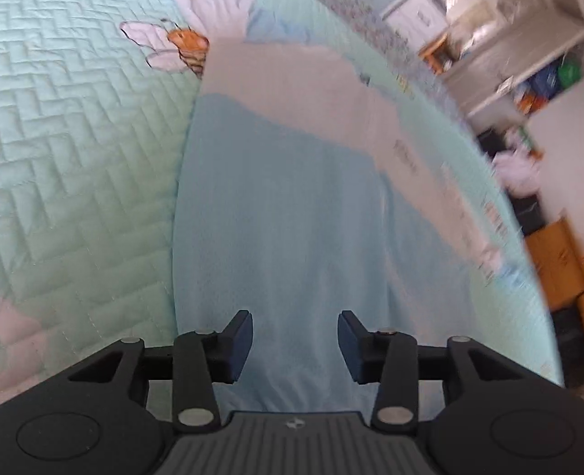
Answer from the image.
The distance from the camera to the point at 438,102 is 1.127 meters.
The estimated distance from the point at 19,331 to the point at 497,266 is 0.761 meters.
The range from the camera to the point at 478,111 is 2.381 meters.
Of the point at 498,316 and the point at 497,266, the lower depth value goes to the point at 498,316.
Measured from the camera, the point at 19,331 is 0.106 meters away.
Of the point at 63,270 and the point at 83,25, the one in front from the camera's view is the point at 63,270.
